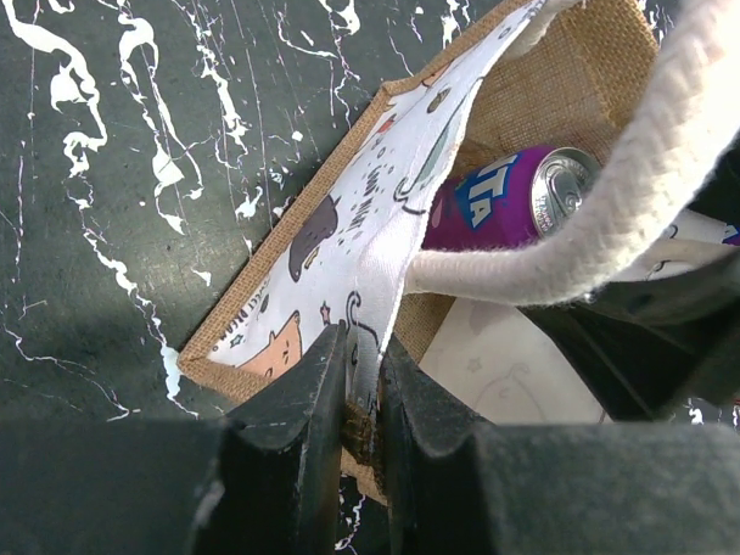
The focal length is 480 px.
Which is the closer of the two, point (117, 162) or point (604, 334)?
point (604, 334)

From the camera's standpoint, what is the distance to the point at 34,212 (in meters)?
0.23

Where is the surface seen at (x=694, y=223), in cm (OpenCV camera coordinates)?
(15.3, -2.6, 22.3)

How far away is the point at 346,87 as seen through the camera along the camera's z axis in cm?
30.9

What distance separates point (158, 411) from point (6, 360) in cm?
7.5

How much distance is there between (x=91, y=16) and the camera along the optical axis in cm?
25.0

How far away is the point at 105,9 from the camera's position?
0.25 meters

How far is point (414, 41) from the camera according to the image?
333mm

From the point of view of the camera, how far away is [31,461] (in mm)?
31

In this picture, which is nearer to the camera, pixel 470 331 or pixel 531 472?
pixel 531 472

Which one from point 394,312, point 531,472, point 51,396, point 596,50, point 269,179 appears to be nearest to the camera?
point 531,472

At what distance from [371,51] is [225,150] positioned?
0.403 feet

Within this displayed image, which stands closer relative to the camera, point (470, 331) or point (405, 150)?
point (405, 150)

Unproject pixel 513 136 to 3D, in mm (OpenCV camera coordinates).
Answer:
(79, -78, 265)

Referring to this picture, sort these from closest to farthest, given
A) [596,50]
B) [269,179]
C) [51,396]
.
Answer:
[596,50] → [51,396] → [269,179]

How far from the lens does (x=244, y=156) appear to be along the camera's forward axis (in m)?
0.28

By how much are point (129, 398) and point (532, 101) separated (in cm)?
25.9

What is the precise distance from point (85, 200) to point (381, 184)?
6.55 inches

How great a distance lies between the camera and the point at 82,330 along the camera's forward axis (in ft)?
0.79

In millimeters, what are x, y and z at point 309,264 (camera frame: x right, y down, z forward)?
(-25, -5, 196)

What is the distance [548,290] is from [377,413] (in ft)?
0.17

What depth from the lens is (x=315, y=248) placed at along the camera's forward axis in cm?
19.9

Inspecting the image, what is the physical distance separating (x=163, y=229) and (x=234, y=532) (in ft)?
0.81
